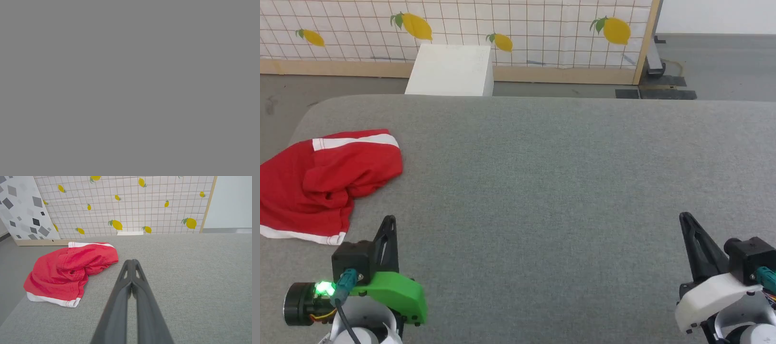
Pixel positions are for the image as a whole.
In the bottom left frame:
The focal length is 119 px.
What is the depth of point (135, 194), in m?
0.832
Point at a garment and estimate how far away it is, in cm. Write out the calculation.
Position in the image: (69, 271)
Edge pixels: (39, 302), (94, 243)
Apparent size = √((94 − 39)² + (302 − 243)²) = 81 px
True size ≈ 19.3 cm
Depth = focal length × true size / apparent size = 119 × 19.3 / 81 = 28.4 cm
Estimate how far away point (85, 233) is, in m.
1.064
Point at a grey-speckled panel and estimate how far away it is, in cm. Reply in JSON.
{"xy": [13, 203], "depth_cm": 94.3}
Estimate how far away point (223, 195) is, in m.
0.910
